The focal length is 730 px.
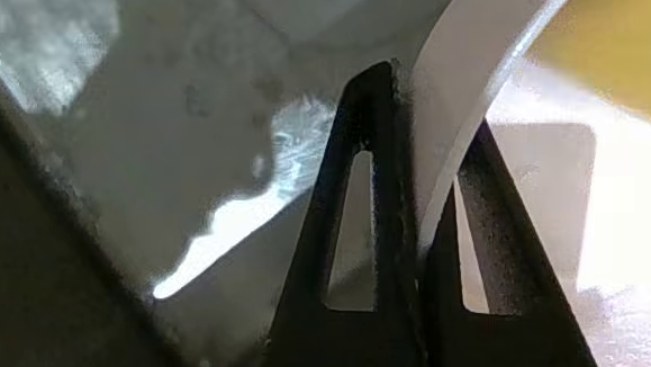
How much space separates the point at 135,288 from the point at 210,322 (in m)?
0.045

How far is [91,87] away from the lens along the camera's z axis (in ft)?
1.334

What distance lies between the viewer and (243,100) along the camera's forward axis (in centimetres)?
41.4

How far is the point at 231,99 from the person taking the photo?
16.27 inches

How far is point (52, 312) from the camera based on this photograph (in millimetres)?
319

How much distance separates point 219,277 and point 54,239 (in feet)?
0.299

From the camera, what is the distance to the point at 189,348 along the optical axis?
1.344 ft

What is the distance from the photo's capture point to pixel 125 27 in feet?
1.340

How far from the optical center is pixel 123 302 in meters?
0.400

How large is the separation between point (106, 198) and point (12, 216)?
2.68 inches

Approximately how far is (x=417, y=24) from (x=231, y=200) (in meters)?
0.149

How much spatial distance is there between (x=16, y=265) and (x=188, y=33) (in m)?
0.163

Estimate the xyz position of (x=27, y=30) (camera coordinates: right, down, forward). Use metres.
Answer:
(-0.167, -0.086, 0.404)

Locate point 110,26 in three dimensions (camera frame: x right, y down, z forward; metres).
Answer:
(-0.121, -0.089, 0.408)

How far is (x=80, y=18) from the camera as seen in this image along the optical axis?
40.6 cm

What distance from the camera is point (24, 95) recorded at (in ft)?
1.323

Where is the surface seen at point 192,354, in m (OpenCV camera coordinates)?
(-0.072, 0.092, 0.410)
